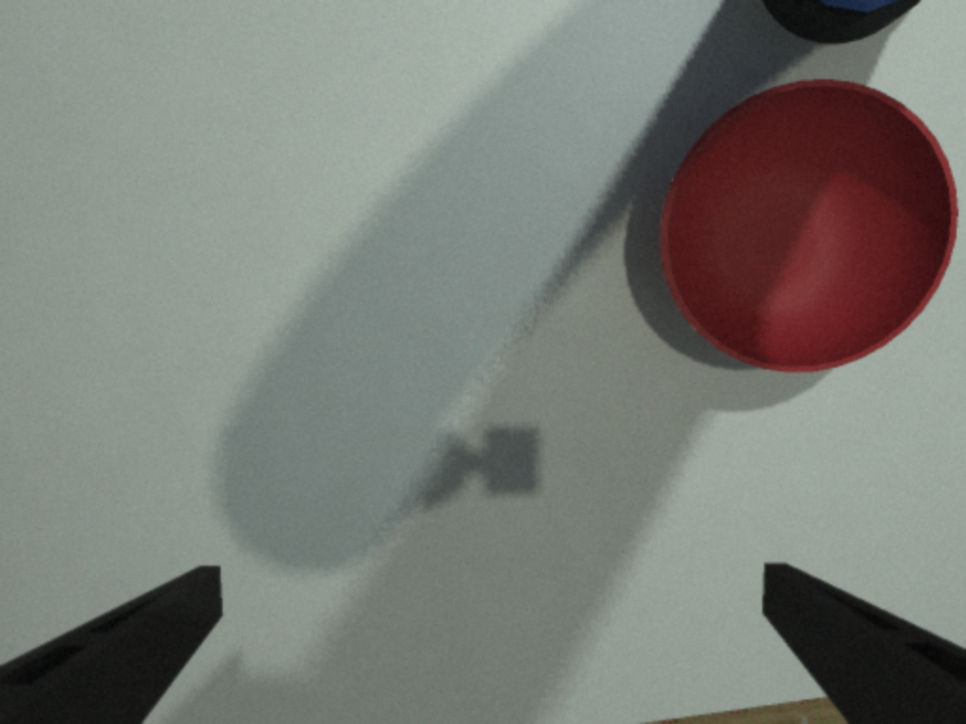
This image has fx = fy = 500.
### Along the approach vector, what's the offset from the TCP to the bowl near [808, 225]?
Around 18.4 centimetres

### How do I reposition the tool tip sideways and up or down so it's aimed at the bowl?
Right: 17.3 centimetres, up: 10.3 centimetres

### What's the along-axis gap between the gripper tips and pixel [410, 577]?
Around 20.7 centimetres

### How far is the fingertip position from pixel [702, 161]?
Around 23.9 centimetres

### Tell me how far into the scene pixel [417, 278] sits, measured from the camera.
Around 28.9 centimetres

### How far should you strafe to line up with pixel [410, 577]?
Left: 4.9 centimetres

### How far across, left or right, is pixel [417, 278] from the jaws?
Left: 4.1 centimetres

